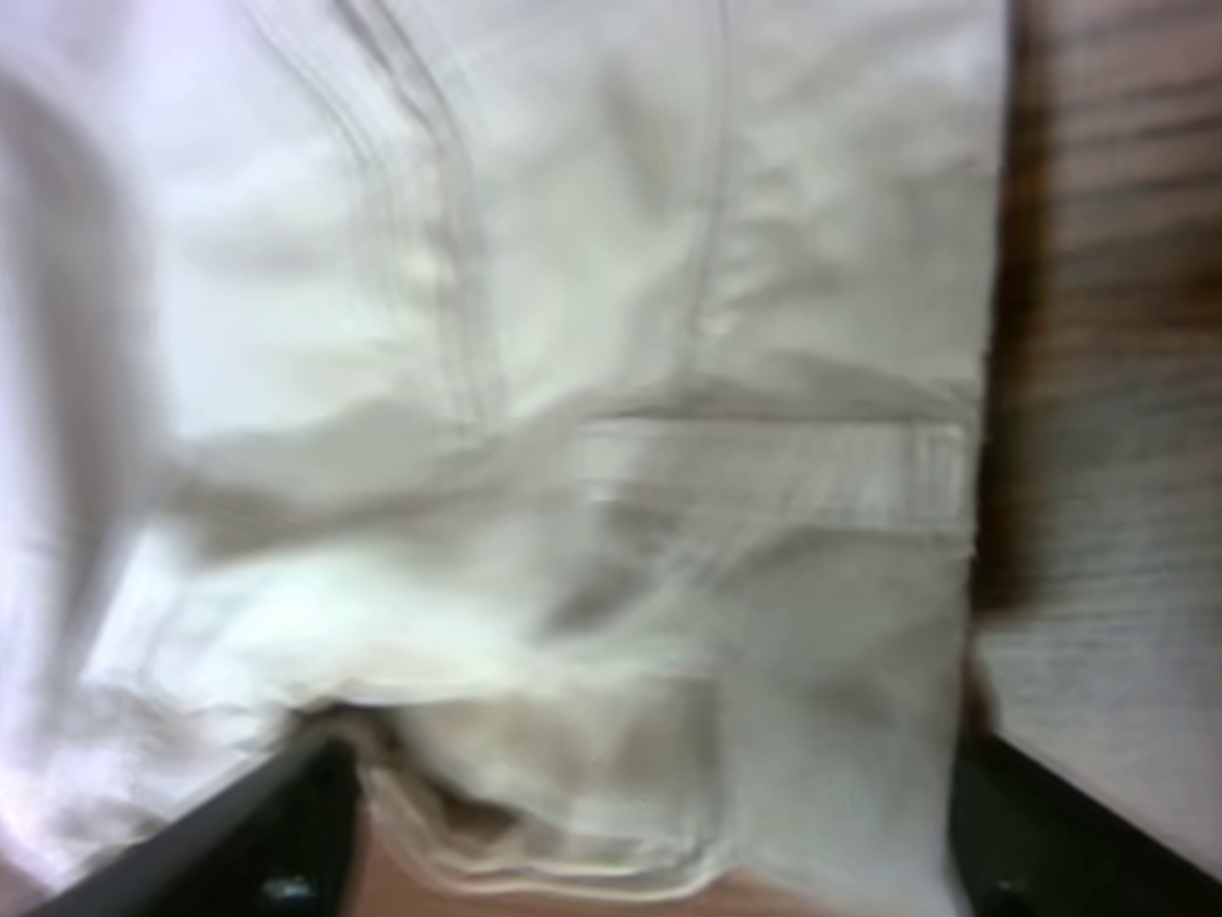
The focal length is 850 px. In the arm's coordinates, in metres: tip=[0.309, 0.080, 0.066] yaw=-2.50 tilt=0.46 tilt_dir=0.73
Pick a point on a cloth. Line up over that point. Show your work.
Cloth: at (407, 326)
Spot straight below the gripper: (796, 551)
Gap right in the picture ≈ -0.077 m
Gap up in the picture ≈ 0.027 m
Picture right, in the arm's axes = (cos(yaw), sin(yaw)) = (cos(-2.50), sin(-2.50)) = (-0.801, -0.598)
Picture up, in the arm's axes = (-sin(yaw), cos(yaw)) = (0.598, -0.801)
Move = gap right × picture right + gap up × picture up = -0.077 × (-0.801, -0.598) + 0.027 × (0.598, -0.801) = (0.078, 0.024) m
New position = tip + move = (0.309, 0.080) + (0.078, 0.024) = (0.387, 0.104) m
Distance to move = √(0.078² + 0.024²) = 0.082 m
Lined up before the move (within 0.02 m)? 0.082 ≥ 0.02, so no
